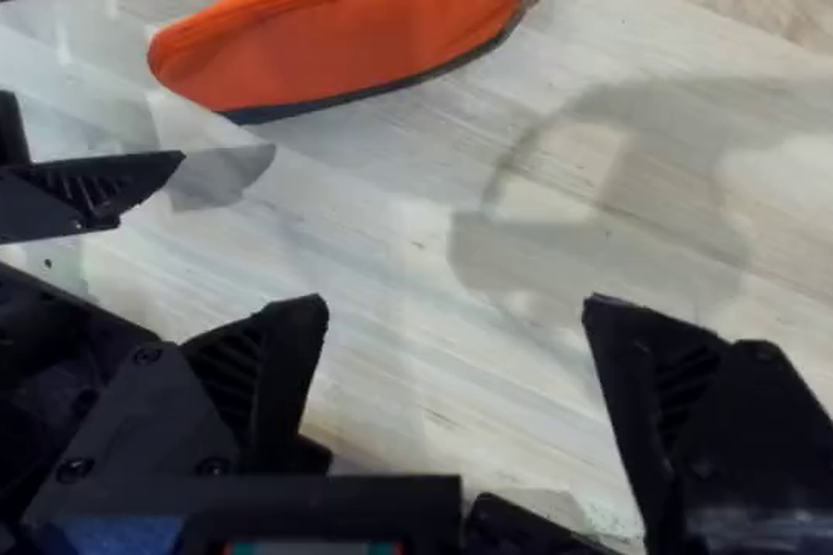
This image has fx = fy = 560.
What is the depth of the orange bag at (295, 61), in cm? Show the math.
True size ≈ 19.4 cm
Edges: (150, 61), (465, 61)
Size in the image = 465 - 150 = 315 px
Depth = focal length * true size / size in the image = 560 * 19.4 / 315 = 34.5 cm
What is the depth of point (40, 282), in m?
0.497
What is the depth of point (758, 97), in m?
0.348
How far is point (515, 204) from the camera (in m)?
0.396
